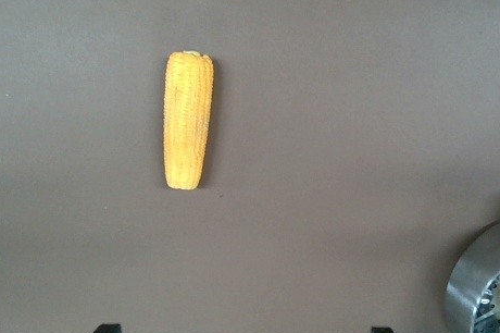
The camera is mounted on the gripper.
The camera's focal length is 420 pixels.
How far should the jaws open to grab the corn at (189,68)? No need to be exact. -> ~2 inches
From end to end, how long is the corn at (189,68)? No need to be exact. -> ~6 inches
